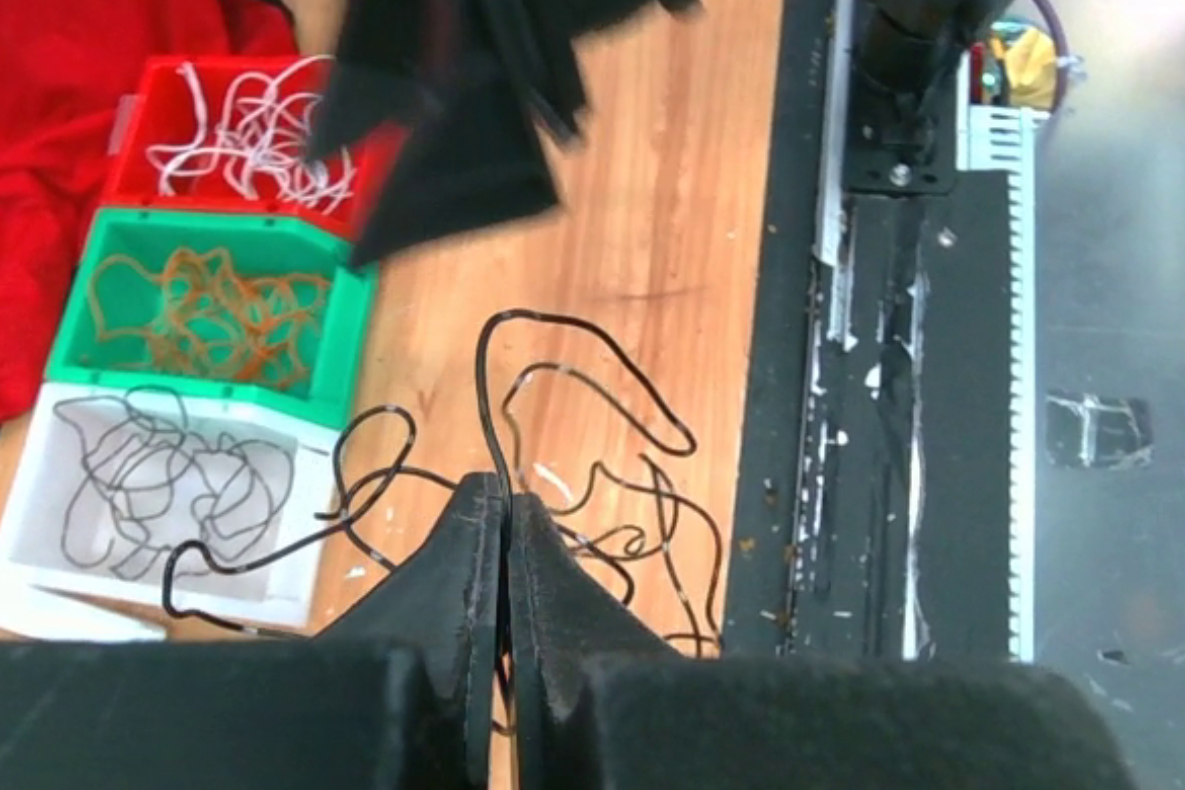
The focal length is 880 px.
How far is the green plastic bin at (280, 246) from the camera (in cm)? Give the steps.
Real span ~ 18.7 cm
Edges: (74, 282), (365, 333)
Apparent span = sqrt((365 - 74)**2 + (333 - 282)**2) = 295 px
Depth = focal length * real span / apparent span = 880 * 18.7 / 295 = 55.8 cm
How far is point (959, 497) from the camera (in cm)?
50.8
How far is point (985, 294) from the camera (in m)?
0.542
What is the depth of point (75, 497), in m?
0.548
